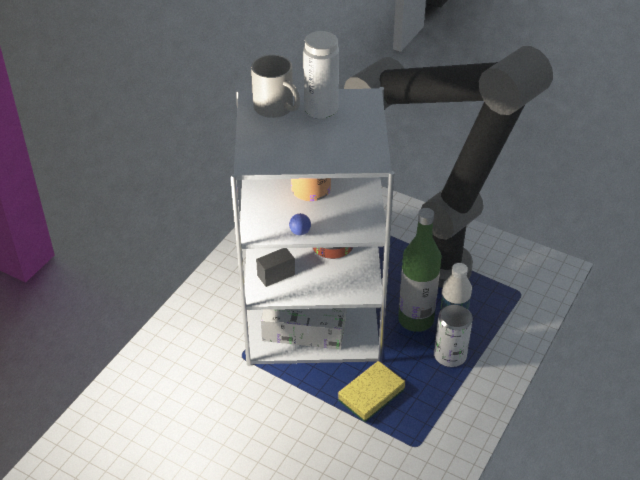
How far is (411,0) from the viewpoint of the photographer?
14.127ft

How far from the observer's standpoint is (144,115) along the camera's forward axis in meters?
4.090

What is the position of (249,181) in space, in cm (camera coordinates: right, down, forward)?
(-13.5, -11.2, 194.1)

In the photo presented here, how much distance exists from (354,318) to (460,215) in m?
0.309

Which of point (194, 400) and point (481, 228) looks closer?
point (194, 400)

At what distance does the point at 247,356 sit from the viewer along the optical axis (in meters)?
2.027

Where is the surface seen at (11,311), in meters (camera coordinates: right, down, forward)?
(-1.015, 0.235, 3.330)

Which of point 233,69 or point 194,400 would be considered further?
point 233,69

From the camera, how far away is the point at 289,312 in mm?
2053

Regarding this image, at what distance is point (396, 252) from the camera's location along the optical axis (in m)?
2.281

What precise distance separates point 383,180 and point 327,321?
181.9 cm

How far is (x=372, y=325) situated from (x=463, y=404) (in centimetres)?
26.0

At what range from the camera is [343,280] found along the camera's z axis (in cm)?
197.9

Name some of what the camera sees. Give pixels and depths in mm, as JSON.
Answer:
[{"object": "ball", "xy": [300, 224], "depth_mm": 1806}, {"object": "can", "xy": [453, 335], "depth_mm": 1972}]

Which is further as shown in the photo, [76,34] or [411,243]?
[76,34]

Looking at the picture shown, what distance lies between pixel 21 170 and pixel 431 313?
165.4 cm

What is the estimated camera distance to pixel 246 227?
1.849m

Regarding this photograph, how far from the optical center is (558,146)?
3942 mm
